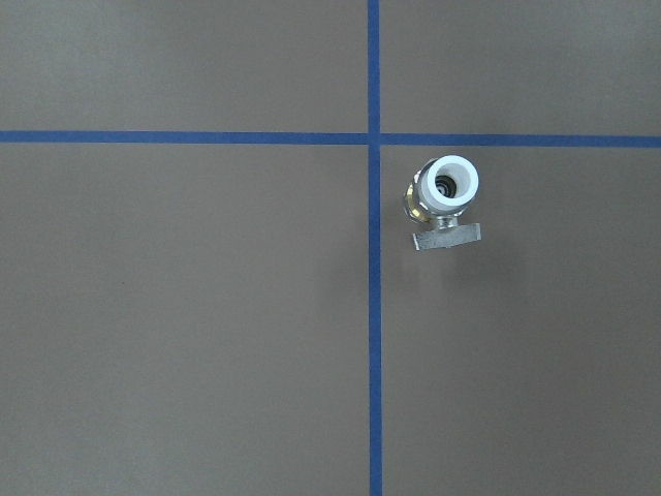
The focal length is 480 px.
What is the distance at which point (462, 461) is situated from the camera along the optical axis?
15.29 inches

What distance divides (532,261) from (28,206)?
422mm

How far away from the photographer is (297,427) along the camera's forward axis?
389 millimetres

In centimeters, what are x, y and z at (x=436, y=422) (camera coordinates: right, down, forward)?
(8.6, 14.0, 39.0)

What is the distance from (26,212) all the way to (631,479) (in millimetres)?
545

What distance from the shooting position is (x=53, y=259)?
397 mm

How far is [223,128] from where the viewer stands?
403 millimetres

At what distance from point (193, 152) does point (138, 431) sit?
23.3 centimetres

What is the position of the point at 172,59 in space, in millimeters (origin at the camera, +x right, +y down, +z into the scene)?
(-134, -162, 407)

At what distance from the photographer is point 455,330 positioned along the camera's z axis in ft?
1.29

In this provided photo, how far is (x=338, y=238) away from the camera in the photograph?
398 mm

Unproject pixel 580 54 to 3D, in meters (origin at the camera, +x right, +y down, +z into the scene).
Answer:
(0.214, -0.167, 0.408)

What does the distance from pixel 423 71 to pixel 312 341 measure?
0.24 metres

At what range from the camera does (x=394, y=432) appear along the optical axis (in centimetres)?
39.0

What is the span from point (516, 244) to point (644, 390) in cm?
15.8

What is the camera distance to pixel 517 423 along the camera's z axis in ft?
1.28

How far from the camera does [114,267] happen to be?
0.40 m

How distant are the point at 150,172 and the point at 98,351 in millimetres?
154
